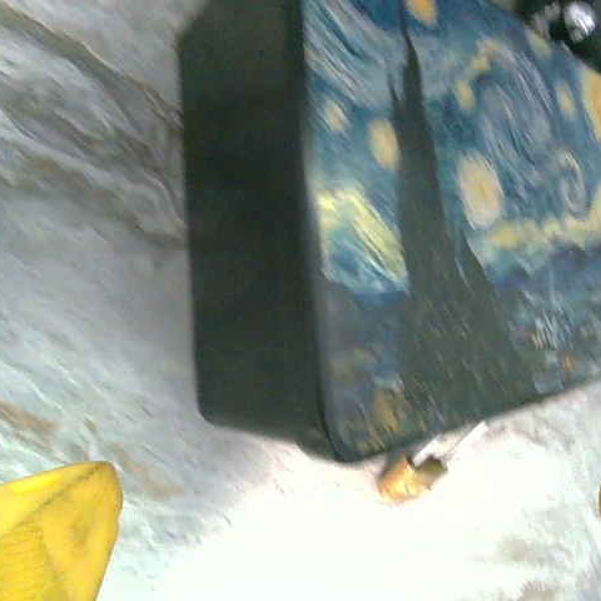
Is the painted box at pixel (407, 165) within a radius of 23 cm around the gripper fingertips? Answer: Yep.
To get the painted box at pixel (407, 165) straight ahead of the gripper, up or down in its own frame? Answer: Up.
